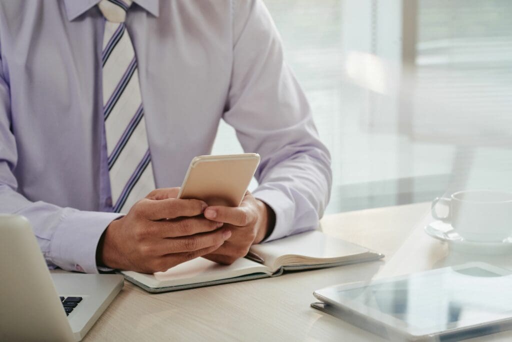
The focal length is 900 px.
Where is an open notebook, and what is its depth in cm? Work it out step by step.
Location: (250, 270)
Opposite edges: (129, 280), (383, 255)
Size in the image = √((383 − 129)² + (280 − 255)²) = 255 px
True size ≈ 28.0 cm
Distance = focal length × true size ÷ size in the image = 900 × 28.0 ÷ 255 = 98.8 cm
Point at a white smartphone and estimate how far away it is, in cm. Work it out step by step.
Location: (219, 178)
Opposite edges: (179, 190), (258, 163)
Size in the image = √((258 − 179)² + (190 − 163)²) = 83 px
True size ≈ 8.6 cm
Distance = focal length × true size ÷ size in the image = 900 × 8.6 ÷ 83 = 93.3 cm
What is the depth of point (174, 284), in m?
0.94
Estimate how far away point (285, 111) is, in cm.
134.2
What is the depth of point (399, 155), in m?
0.71
